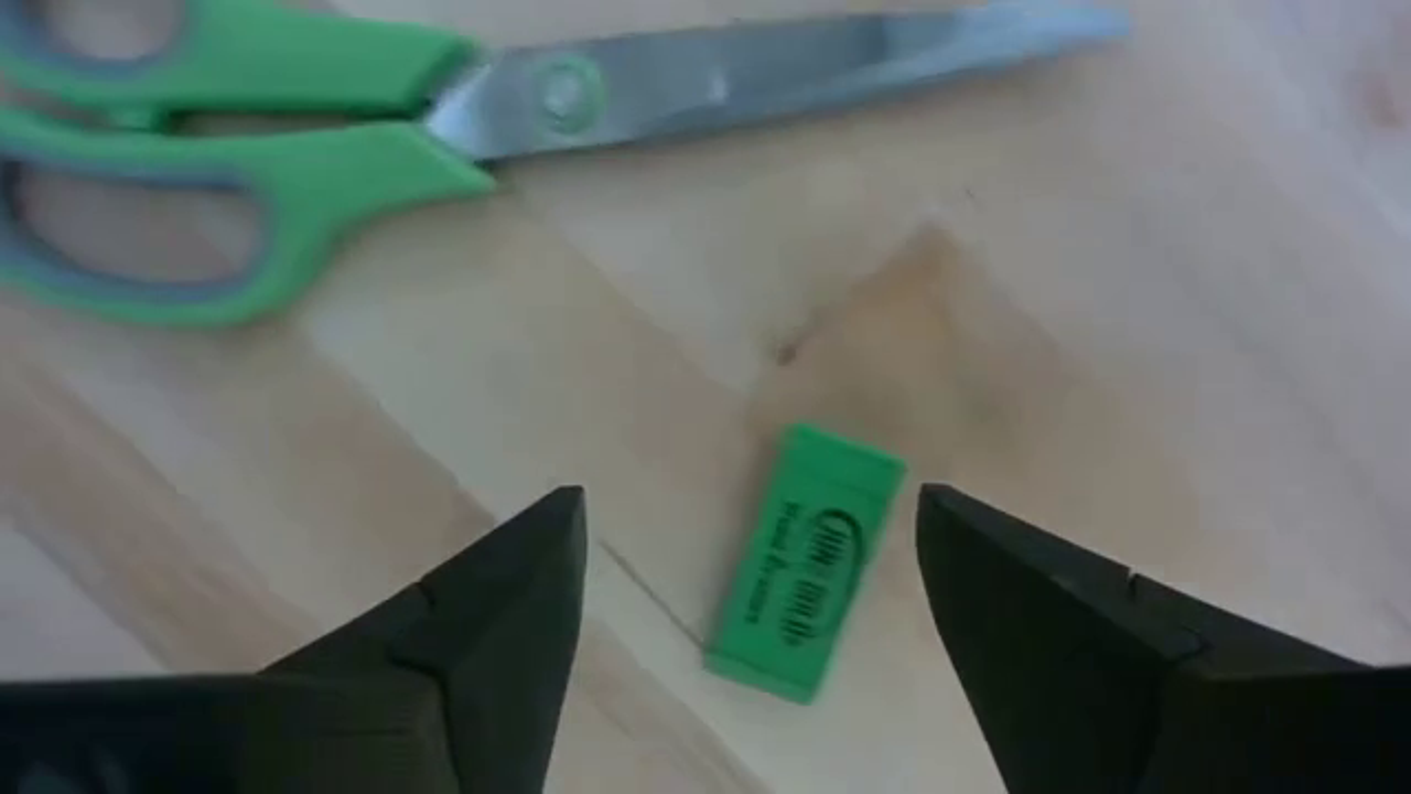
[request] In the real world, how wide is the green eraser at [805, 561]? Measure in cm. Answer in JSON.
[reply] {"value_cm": 2.0}
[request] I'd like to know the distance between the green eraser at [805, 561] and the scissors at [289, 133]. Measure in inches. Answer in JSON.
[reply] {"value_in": 4.6}
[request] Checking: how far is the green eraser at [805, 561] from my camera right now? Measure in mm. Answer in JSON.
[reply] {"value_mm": 122}
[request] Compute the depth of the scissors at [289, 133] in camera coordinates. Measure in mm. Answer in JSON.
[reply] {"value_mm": 125}
